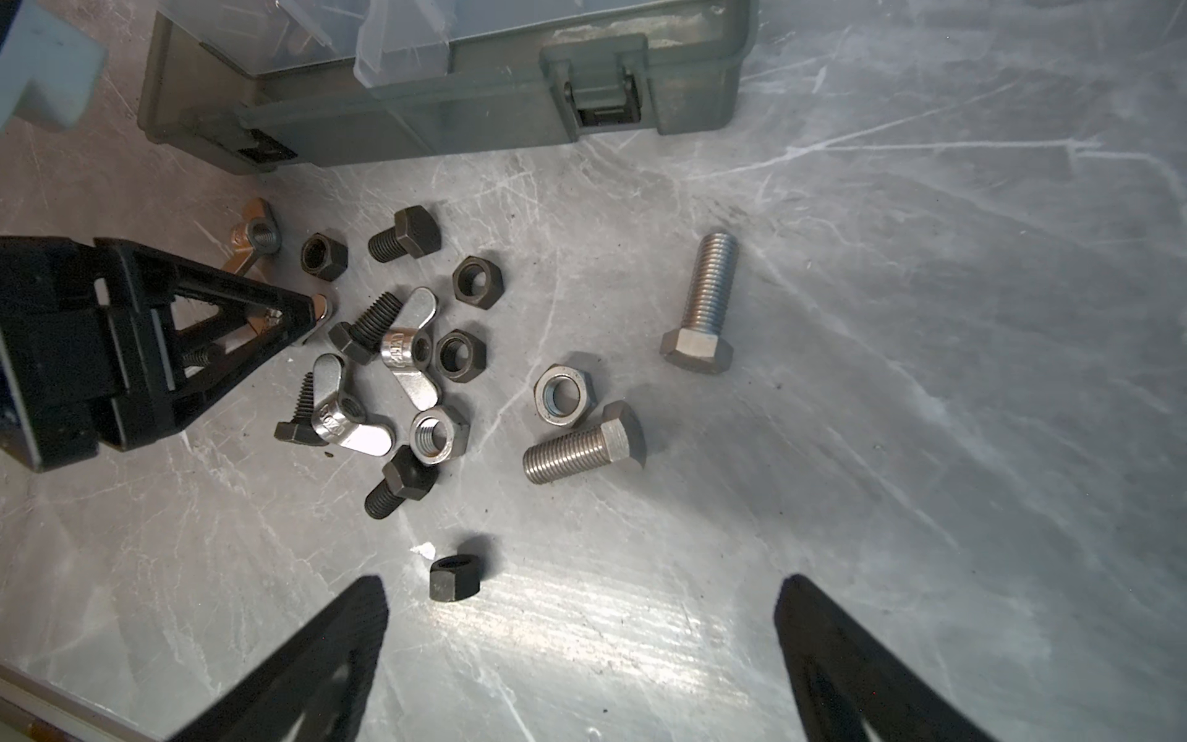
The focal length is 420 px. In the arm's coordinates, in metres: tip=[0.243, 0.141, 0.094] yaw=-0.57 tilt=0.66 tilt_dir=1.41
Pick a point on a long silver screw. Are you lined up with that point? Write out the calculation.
Long silver screw: at (578, 452)
Spot straight below the gripper: (634, 516)
Offset right in the image ~ -0.019 m
Offset up in the image ~ 0.026 m
Image right, in the arm's axes = (cos(yaw), sin(yaw)) = (cos(-0.57), sin(-0.57)) = (0.842, -0.540)
Image up, in the arm's axes = (-sin(yaw), cos(yaw)) = (0.540, 0.842)
Move = offset right * image right + offset up * image up = -0.019 * (0.842, -0.540) + 0.026 * (0.540, 0.842) = (-0.002, 0.032) m
New position = tip + move = (0.243, 0.141) + (-0.002, 0.032) = (0.241, 0.173) m
Length of the move = sqrt((-0.002)**2 + 0.032**2) = 0.032 m
Lined up (within 0.02 m)? 0.032 >= 0.02, so no
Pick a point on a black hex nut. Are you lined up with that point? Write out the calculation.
Black hex nut: at (323, 253)
Spot straight below the gripper: (634, 516)
Offset right in the image ~ -0.169 m
Offset up in the image ~ 0.123 m
Image right, in the arm's axes = (cos(yaw), sin(yaw)) = (cos(-0.57), sin(-0.57)) = (0.842, -0.540)
Image up, in the arm's axes = (-sin(yaw), cos(yaw)) = (0.540, 0.842)
Move = offset right * image right + offset up * image up = -0.169 * (0.842, -0.540) + 0.123 * (0.540, 0.842) = (-0.076, 0.195) m
New position = tip + move = (0.243, 0.141) + (-0.076, 0.195) = (0.167, 0.336) m
Length of the move = sqrt((-0.076)**2 + 0.195**2) = 0.209 m
Lined up (within 0.02 m)? 0.209 >= 0.02, so no
